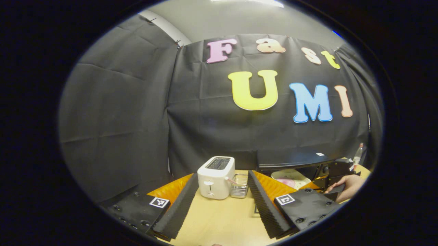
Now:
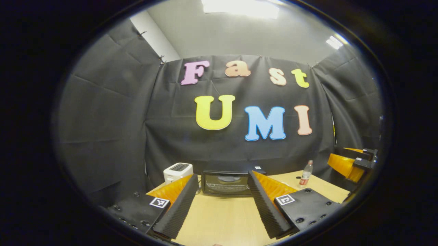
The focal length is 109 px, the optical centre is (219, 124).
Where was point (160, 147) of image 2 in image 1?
[188, 137]
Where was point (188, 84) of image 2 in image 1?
[215, 61]
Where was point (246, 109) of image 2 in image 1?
[291, 86]
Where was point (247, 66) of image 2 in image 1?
[279, 43]
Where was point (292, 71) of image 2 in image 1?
[321, 52]
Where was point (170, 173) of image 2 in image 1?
[208, 173]
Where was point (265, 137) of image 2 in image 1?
[313, 118]
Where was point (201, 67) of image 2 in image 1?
[228, 44]
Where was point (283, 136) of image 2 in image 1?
[330, 118]
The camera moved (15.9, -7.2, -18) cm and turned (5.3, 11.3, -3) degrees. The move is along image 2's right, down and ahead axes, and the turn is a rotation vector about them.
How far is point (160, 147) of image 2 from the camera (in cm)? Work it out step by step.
Match in image 1: (188, 137)
Lens distortion: too large to triangulate
Depth by eye ≈ 90.5 cm
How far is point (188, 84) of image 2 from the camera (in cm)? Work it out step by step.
Match in image 1: (215, 61)
Lens distortion: too large to triangulate
Depth by eye ≈ 101.1 cm
